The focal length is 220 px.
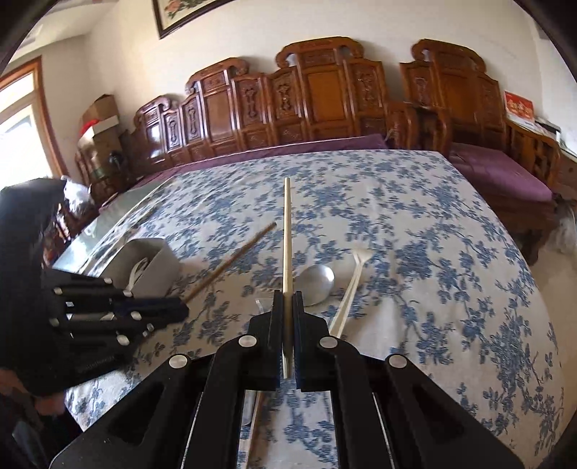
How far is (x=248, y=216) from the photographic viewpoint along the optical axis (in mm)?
404

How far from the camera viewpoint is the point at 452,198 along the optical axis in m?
0.33

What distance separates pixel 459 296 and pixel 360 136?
45.04 inches

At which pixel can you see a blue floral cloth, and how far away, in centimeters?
[415,231], 28.4 centimeters

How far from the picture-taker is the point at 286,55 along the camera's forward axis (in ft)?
3.15

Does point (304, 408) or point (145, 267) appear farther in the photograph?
point (145, 267)

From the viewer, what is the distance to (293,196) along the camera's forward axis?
0.43m

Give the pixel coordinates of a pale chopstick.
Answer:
(287, 231)

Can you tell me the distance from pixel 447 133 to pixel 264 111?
104.0 cm

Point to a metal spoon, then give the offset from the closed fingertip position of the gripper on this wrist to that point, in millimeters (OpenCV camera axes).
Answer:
(317, 280), offset (33, 4, 113)

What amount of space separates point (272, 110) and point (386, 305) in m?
1.31

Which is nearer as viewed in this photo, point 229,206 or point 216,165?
point 229,206

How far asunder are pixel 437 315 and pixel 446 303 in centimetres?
2.1

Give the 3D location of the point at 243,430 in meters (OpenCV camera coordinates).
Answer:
(-0.037, 0.159, 0.136)

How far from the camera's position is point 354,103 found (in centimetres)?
101.4

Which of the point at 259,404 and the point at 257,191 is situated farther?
the point at 257,191

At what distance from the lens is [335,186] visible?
0.43 m

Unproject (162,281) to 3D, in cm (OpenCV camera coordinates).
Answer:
(-17.9, 5.4, 28.1)

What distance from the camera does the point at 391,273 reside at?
0.784ft

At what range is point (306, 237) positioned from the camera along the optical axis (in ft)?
1.06
